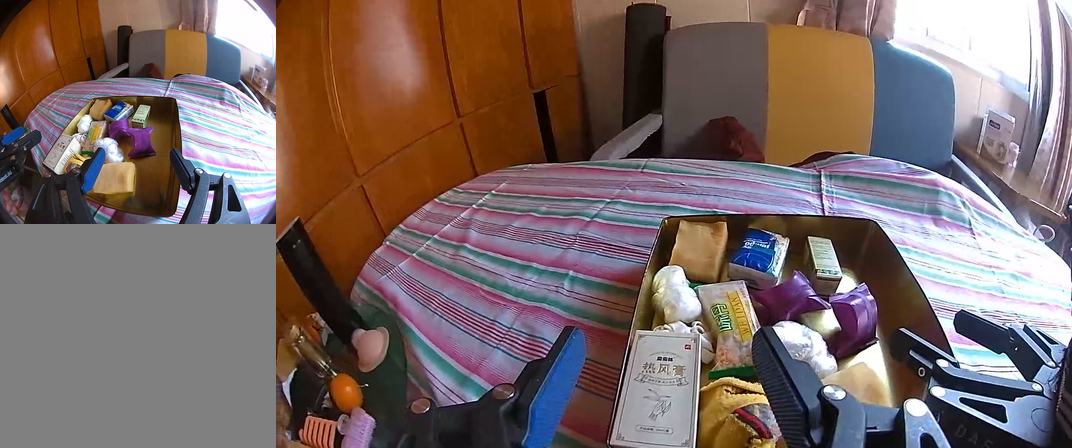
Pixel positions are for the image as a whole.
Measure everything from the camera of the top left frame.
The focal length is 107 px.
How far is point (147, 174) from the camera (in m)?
0.182
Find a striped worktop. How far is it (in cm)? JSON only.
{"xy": [224, 124], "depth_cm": 25.6}
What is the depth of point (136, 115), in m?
0.259
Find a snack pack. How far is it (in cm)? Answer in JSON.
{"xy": [95, 136], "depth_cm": 23.0}
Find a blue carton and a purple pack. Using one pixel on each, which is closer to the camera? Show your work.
Blue carton: pixel (119, 110), depth ≈ 28.5 cm
Purple pack: pixel (142, 143), depth ≈ 19.9 cm
Compare the depths: 19.9 < 28.5
Answer: purple pack
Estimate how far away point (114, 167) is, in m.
0.162
